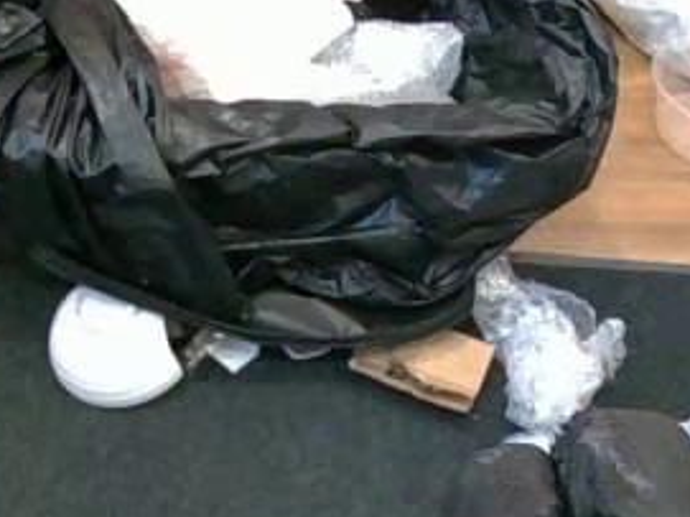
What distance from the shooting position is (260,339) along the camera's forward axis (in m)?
0.765

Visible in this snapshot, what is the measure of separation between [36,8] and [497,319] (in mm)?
387

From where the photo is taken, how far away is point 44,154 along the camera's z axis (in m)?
0.657

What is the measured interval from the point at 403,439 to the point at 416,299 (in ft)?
0.342

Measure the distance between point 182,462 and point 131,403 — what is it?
6.0 centimetres

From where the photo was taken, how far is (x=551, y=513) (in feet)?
0.258

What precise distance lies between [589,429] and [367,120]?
0.625 meters

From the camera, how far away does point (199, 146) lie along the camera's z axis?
0.689 meters

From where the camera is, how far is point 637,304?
2.840ft

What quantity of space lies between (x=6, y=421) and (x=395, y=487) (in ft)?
0.881

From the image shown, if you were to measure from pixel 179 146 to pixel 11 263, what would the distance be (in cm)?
22.5

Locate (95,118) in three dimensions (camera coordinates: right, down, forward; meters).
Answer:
(-0.151, -0.086, 0.675)

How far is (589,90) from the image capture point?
72.3cm

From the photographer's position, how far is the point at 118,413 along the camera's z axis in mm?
753

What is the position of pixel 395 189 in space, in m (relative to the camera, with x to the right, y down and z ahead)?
(0.037, -0.047, 0.726)

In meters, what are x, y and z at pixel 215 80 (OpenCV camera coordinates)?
(-0.088, -0.124, 0.757)

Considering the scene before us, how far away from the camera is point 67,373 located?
0.749 meters

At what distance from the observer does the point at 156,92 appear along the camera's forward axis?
0.690 metres
